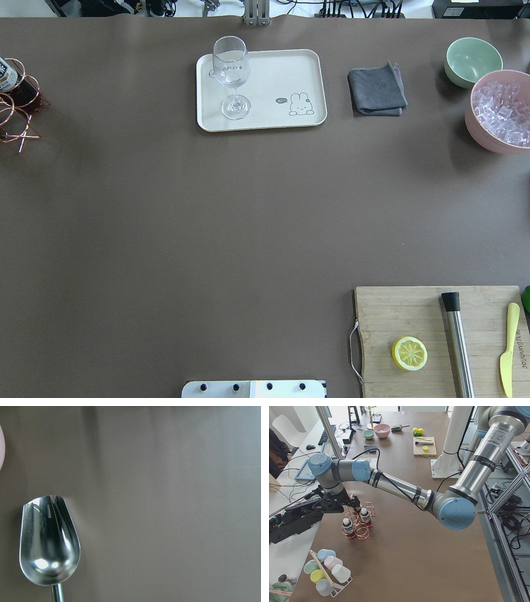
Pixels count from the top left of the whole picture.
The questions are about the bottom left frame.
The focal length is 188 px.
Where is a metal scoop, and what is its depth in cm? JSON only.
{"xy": [49, 541], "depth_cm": 31.2}
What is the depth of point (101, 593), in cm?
34.7
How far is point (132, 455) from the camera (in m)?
0.34
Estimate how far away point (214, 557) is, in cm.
36.2
